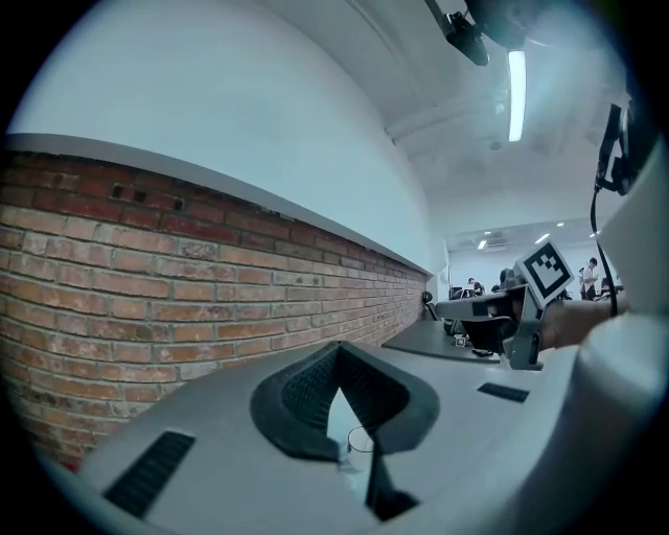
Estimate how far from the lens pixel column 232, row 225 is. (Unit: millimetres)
~432 mm
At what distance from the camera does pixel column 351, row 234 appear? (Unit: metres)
~0.722 m
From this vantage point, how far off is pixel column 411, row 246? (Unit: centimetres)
~135.1 cm
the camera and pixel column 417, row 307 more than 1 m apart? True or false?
true
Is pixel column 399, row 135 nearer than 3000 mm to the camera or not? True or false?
true
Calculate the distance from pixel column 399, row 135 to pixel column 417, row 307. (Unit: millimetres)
~2077 mm
